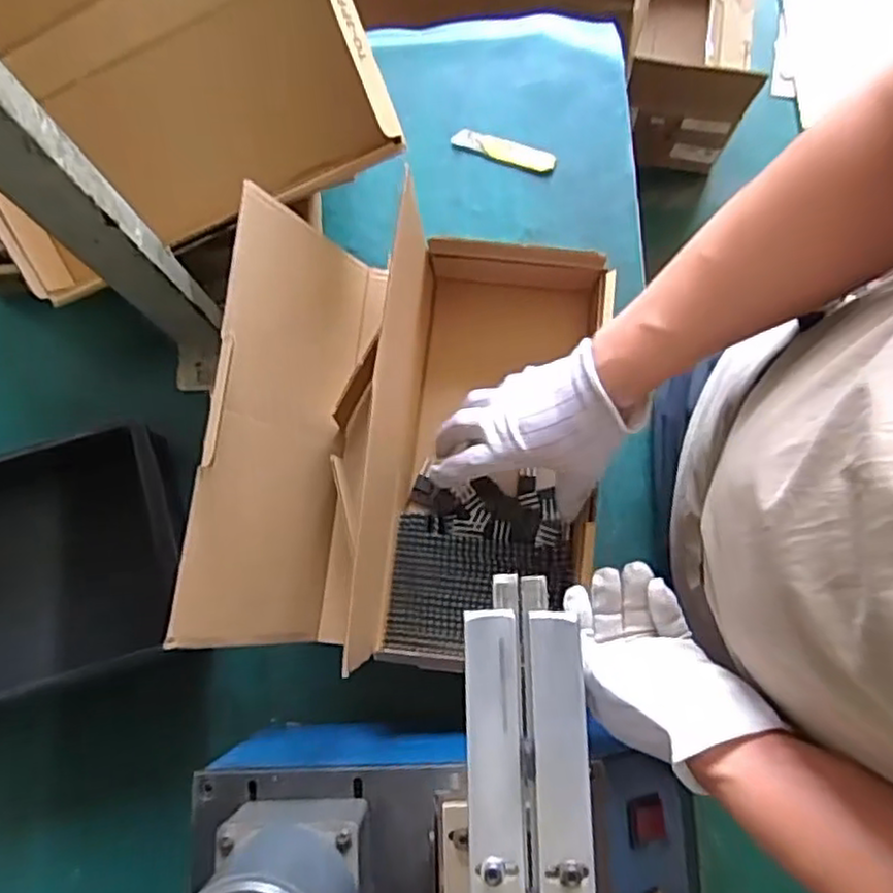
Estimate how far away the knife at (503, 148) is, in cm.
73.9
